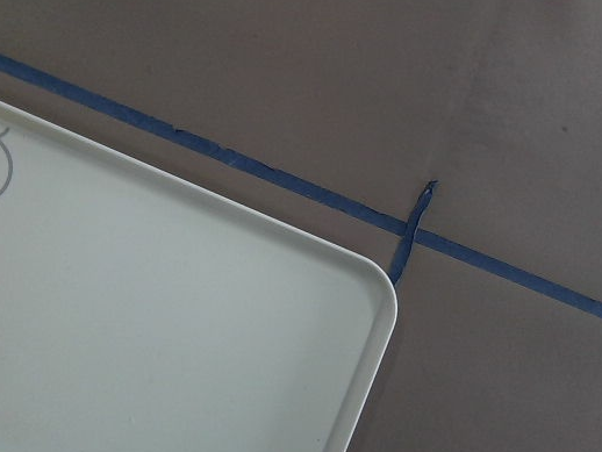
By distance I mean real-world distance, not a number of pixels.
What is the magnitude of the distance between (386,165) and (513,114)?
0.099 meters

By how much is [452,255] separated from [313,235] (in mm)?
96

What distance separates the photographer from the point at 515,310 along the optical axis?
0.358m

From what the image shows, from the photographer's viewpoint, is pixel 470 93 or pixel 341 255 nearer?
pixel 341 255

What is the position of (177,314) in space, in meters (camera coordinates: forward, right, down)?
(0.335, -0.076, 0.055)

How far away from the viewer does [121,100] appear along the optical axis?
348 mm

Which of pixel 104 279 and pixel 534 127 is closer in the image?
pixel 104 279

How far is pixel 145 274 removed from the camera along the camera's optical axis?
0.336 metres

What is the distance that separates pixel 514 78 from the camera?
1.236 feet

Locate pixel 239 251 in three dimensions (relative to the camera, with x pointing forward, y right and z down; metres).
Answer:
(0.343, -0.038, 0.016)

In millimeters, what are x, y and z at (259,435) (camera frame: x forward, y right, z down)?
(331, -26, 129)

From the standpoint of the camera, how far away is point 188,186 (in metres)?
0.339

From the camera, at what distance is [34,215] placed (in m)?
0.333

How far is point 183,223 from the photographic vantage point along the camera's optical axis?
342mm

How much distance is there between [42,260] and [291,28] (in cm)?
21.6

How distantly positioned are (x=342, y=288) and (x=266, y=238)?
58 millimetres

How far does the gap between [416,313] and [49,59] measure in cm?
28.3

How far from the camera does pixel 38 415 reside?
0.320 m

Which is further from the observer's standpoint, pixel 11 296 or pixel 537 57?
pixel 537 57

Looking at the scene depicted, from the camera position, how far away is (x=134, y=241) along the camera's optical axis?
338mm

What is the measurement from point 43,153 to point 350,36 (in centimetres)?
21.0
